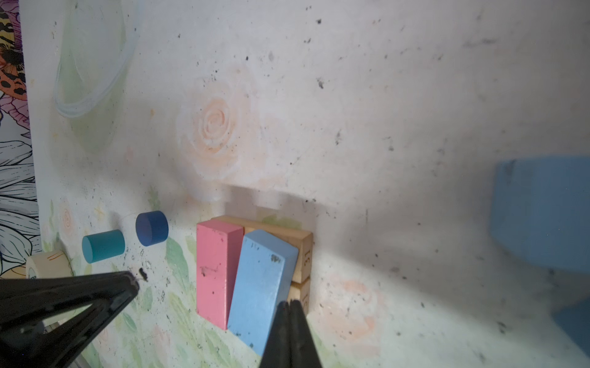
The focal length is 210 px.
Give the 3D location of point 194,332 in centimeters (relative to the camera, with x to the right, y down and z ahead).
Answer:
(-8.9, 12.1, 19.6)

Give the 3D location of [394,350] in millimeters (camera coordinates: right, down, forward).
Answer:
(56, 77, 109)

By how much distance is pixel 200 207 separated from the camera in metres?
0.176

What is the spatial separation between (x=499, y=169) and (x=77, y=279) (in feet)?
0.682

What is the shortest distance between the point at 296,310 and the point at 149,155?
8.05 inches

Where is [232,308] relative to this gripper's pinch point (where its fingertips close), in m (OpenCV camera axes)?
(-0.033, 0.013, 0.029)

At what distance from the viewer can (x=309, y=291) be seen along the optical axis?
0.427 feet

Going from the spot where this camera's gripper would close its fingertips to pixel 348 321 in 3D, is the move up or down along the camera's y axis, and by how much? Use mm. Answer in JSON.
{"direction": "down", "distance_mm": 18}

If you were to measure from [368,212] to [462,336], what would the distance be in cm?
6.5

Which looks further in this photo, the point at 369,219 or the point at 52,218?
the point at 52,218

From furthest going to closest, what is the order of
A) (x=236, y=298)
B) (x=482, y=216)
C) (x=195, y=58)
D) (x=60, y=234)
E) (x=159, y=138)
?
(x=60, y=234) > (x=159, y=138) > (x=195, y=58) > (x=236, y=298) > (x=482, y=216)

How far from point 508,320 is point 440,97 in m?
0.092

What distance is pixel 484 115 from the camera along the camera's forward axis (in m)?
0.084

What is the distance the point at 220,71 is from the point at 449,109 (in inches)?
5.66

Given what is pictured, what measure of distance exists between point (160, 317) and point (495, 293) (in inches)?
10.98

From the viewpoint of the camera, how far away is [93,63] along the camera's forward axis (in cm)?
25.1

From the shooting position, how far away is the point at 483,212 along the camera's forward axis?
3.40 inches

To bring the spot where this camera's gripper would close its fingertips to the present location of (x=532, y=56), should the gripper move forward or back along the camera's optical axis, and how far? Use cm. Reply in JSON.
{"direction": "back", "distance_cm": 1.8}

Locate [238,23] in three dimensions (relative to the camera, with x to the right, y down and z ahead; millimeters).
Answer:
(-34, -108, 139)

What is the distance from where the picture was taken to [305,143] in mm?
123

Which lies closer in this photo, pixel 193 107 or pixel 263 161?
pixel 263 161

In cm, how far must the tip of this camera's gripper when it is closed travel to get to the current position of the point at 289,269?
2.1

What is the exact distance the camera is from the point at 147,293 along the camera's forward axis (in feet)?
0.769

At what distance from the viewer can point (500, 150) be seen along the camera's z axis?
0.270 feet

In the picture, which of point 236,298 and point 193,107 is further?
point 193,107

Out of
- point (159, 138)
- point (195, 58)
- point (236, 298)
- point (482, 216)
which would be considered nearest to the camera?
point (482, 216)

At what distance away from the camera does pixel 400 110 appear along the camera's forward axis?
0.321 ft
